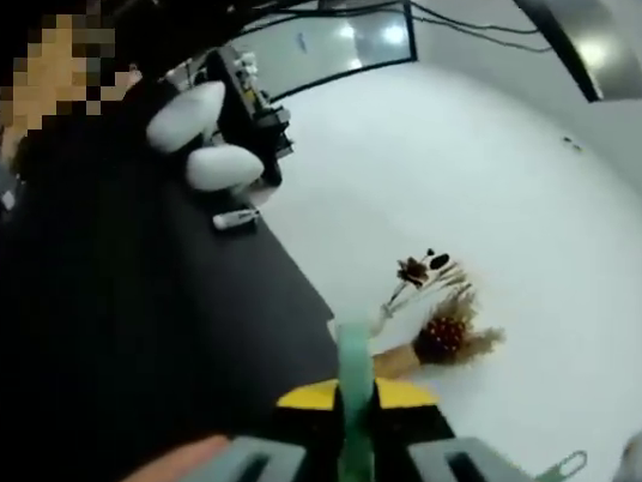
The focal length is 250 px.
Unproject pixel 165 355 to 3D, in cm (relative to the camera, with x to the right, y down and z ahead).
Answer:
(-7.0, 4.7, 8.6)

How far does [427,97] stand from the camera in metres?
1.352

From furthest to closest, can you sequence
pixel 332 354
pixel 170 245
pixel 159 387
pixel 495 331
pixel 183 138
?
pixel 495 331
pixel 332 354
pixel 183 138
pixel 170 245
pixel 159 387

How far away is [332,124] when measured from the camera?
1.383 m

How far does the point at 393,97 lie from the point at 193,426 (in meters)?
1.786

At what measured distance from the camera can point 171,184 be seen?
15.6 centimetres

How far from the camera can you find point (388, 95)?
1.472 meters

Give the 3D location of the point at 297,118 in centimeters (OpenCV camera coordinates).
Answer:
(-18.2, -84.0, 158.0)

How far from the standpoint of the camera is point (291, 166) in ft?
4.028

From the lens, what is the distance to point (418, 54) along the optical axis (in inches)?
72.23

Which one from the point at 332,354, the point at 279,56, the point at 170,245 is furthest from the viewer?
the point at 279,56

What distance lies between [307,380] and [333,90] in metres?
2.035

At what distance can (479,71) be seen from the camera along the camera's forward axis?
4.441ft

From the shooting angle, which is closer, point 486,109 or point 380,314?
point 380,314

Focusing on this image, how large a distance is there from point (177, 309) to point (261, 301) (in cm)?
12.7

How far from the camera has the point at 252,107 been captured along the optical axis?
38.70 inches

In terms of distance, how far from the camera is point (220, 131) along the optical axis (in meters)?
0.864

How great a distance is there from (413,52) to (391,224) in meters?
2.146

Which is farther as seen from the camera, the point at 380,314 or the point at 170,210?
the point at 380,314

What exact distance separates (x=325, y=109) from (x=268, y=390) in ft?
5.622

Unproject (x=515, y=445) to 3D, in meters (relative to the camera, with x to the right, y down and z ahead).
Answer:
(0.467, 0.512, 0.321)

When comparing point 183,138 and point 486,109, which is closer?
point 183,138

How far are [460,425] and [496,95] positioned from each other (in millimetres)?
1931
